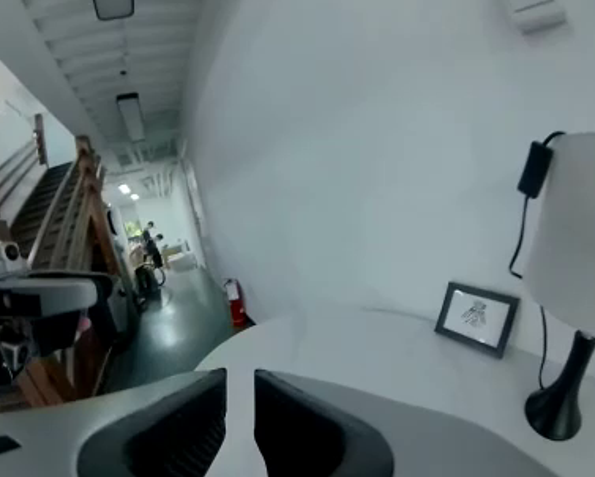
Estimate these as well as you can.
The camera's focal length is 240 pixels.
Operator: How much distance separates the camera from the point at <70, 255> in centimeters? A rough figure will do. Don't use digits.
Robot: one hundred twenty-three centimetres
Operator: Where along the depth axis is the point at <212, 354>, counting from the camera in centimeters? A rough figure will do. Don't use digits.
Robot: fifty-two centimetres
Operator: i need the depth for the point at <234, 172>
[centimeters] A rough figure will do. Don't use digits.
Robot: one hundred fifty-three centimetres
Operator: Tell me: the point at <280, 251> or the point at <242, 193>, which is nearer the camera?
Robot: the point at <280, 251>
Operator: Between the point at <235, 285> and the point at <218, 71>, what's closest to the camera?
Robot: the point at <218, 71>
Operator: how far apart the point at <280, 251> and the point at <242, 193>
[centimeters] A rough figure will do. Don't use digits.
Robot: fifty-three centimetres
